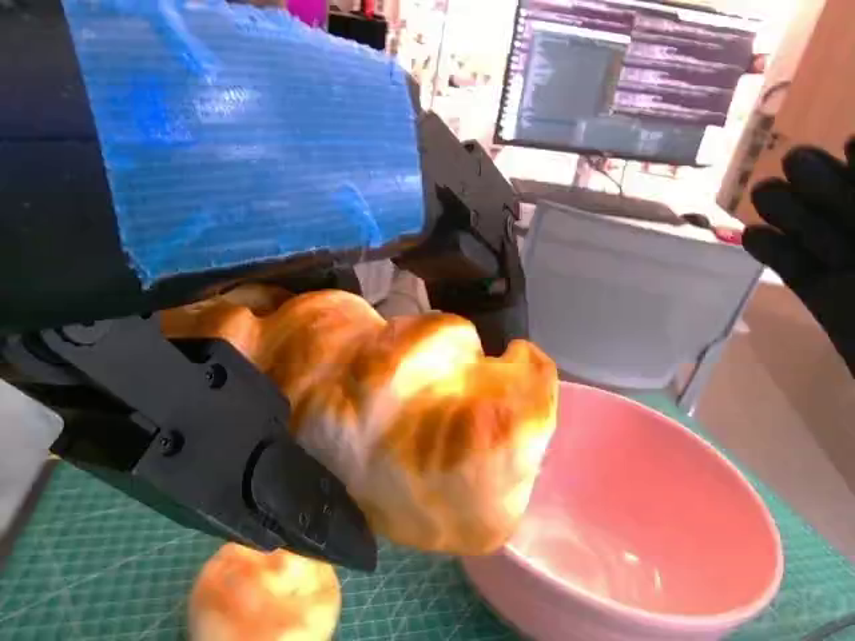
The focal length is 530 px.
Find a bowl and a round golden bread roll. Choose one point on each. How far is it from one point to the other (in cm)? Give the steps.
Bowl: at (645, 540), depth: about 35.7 cm
Round golden bread roll: at (281, 594), depth: about 25.2 cm
Difference across the image: about 22.2 cm
Depth difference = 35.7 - 25.2 = 10.5 cm
Distance = sqrt(difference across the image^2 + depth difference^2) = sqrt(22.2^2 + 10.5^2) = 24.6 cm
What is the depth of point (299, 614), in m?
0.25
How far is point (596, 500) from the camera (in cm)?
38.9
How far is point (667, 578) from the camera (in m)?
0.33
